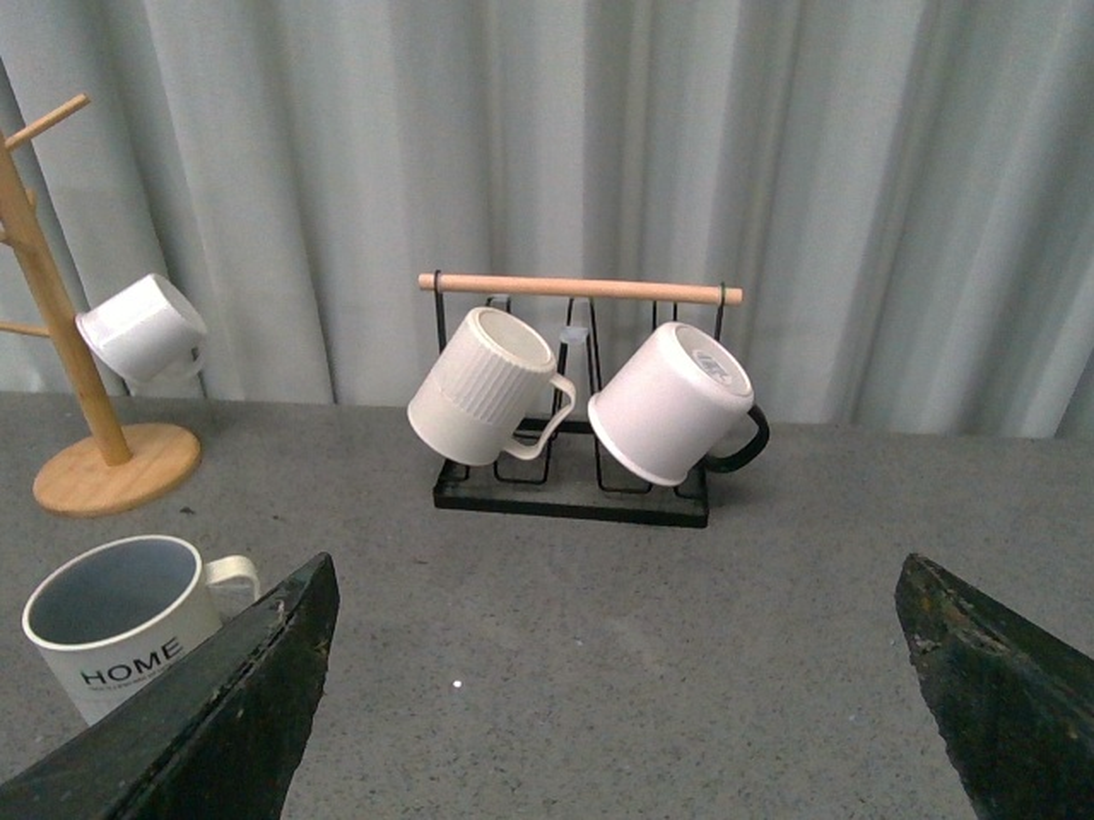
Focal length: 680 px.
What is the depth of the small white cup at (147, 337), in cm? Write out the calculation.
Real size ≈ 7.9 cm
Endpoints: (121, 291), (172, 380)
Size in the image = √((172 − 121)² + (380 − 291)²) = 103 px
Distance from the camera = focal length × real size / size in the image = 680 × 7.9 / 103 = 52.2 cm
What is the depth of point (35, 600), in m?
0.341
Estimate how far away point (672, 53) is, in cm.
55.7
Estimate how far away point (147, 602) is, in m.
0.390
